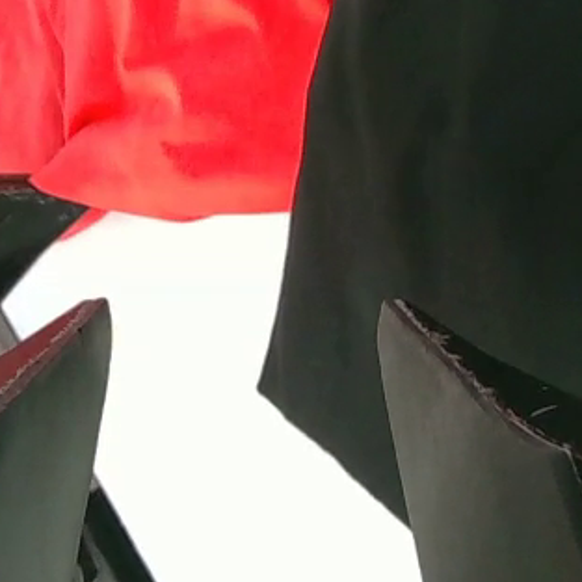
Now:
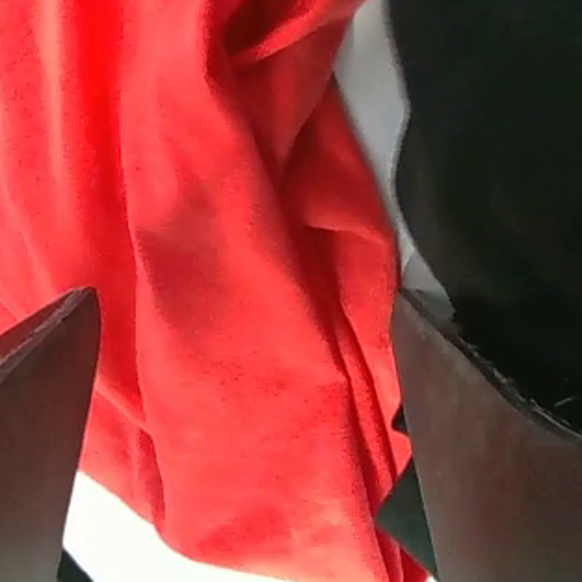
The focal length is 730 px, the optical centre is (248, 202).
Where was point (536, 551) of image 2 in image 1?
on the gripper
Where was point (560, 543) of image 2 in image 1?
on the gripper
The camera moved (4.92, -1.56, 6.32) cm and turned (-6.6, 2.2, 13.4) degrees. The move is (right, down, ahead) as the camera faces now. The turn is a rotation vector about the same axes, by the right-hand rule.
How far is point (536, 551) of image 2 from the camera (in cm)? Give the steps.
Same point in image 1: it moves with the camera, so can't triangulate
Depth ≈ 8.3 cm
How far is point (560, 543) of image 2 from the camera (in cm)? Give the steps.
Same point in image 1: it moves with the camera, so can't triangulate
Depth ≈ 7.7 cm
